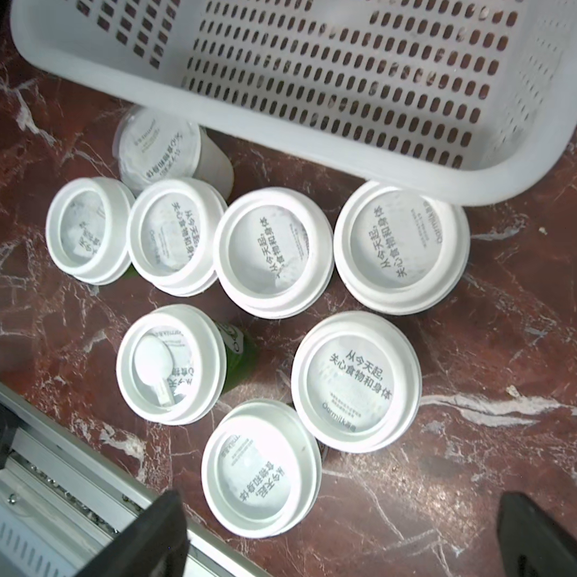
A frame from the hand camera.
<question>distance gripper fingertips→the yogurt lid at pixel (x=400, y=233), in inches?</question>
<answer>It measures 5.4 inches.</answer>
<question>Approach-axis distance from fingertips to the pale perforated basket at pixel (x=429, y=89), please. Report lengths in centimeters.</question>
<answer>23.2 centimeters more.</answer>
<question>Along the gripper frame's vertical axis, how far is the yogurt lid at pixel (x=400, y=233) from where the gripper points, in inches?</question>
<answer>You'd move 1.3 inches up.</answer>
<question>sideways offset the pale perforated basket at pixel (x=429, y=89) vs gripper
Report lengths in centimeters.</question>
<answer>About 6.1 centimeters to the right, I think.</answer>
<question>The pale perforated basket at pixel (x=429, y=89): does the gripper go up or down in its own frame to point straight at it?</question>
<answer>Move up.</answer>
